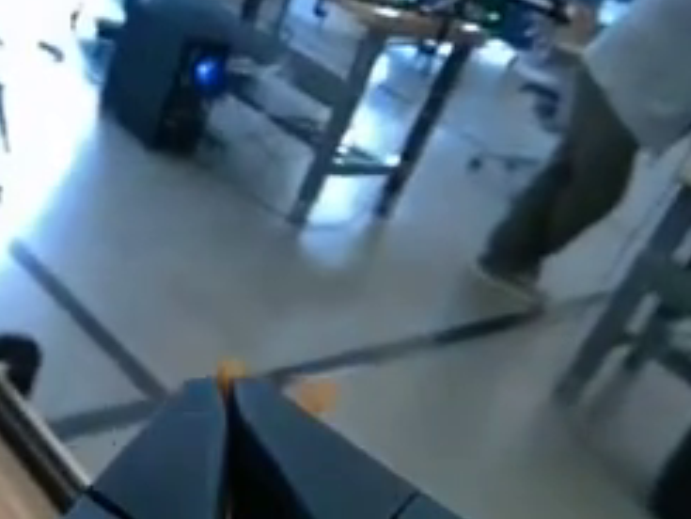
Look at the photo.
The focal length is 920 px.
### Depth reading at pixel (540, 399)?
Roughly 3.08 m.

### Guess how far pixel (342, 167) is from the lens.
Roughly 3.61 m.

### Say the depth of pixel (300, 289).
Roughly 3.07 m.

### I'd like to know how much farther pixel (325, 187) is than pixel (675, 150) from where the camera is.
Roughly 0.83 m.

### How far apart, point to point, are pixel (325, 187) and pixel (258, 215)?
Roughly 0.50 m.

